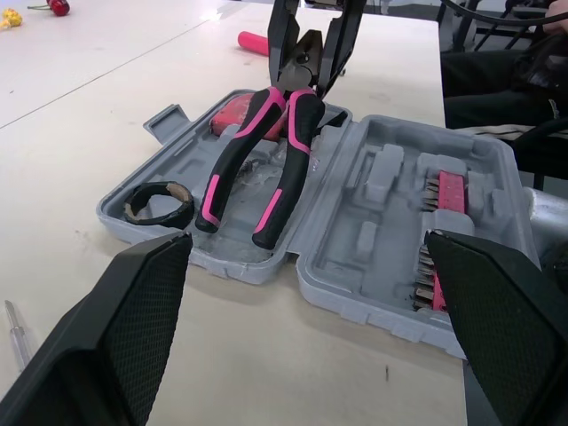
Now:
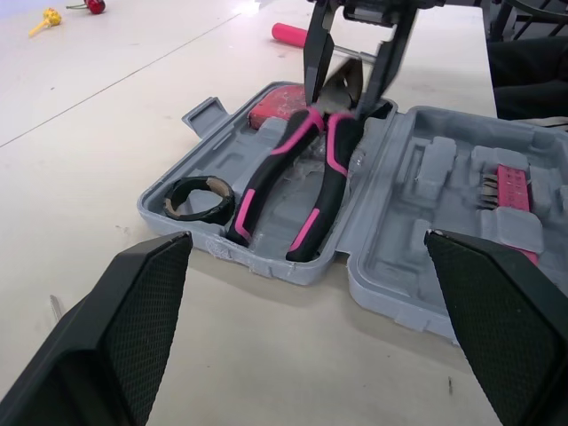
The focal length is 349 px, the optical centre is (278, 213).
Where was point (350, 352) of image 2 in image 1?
[298, 345]
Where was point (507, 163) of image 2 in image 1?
[448, 169]
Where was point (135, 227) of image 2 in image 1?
[94, 232]
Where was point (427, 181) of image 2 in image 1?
[376, 186]
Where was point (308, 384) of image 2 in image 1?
[259, 376]
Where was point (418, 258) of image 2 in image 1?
[364, 258]
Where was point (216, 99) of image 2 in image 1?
[177, 106]
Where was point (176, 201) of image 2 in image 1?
[136, 206]
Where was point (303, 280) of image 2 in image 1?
[257, 280]
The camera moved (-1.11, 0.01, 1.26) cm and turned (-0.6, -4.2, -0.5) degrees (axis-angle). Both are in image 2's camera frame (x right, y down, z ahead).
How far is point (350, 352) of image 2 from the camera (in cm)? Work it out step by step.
Same point in image 1: (298, 345)
Lens distortion: small
Corrected for the turn = (298, 345) rotated by (0.6, 4.2, 0.5) degrees = (323, 342)
Parallax in x = 323 - 350 = -27 px
Pixels from centre = 323 - 278 = 45 px
Depth = (focal length · move right - pixels from centre · move ahead) / parallax = (349 · (-1.11) - 45 · 1.26) / (-27) = (-387.39 - 56.7) / (-27) = -444.09 / (-27) = 16.4 cm
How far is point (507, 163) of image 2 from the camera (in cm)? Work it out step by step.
Same point in image 1: (448, 169)
Lens distortion: too large to triangulate
Estimated depth ≈ 22.7 cm
